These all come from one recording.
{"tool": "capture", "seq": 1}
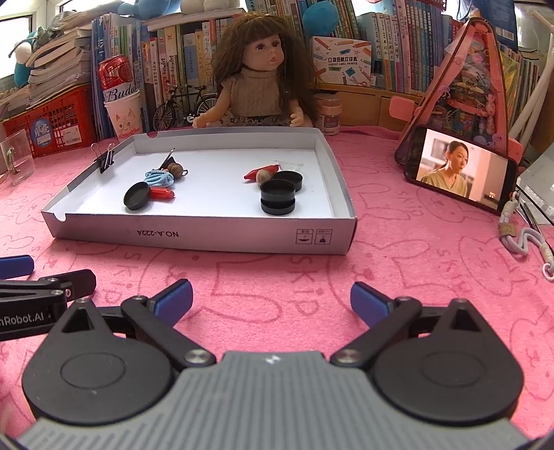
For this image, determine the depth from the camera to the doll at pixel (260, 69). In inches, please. 14.2 inches
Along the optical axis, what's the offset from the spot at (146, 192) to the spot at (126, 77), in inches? 5.1 inches
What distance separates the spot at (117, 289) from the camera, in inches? 6.4 inches
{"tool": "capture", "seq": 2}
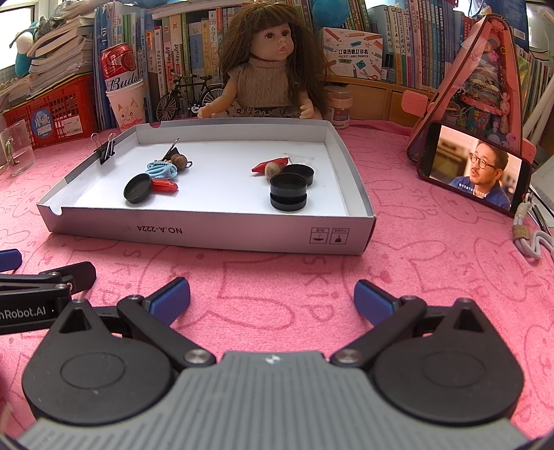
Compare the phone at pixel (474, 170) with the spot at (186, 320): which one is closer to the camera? The spot at (186, 320)
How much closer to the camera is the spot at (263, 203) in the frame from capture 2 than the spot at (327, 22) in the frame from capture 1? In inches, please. 5.5 inches
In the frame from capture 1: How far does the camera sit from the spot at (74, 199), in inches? 9.3 inches
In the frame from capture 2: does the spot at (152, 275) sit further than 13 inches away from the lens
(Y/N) N
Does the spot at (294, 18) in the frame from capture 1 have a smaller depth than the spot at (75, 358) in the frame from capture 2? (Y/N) N
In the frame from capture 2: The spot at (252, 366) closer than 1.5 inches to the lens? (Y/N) N
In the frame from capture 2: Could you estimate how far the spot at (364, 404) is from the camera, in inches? 1.6 inches
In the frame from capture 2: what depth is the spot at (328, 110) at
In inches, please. 16.1 inches
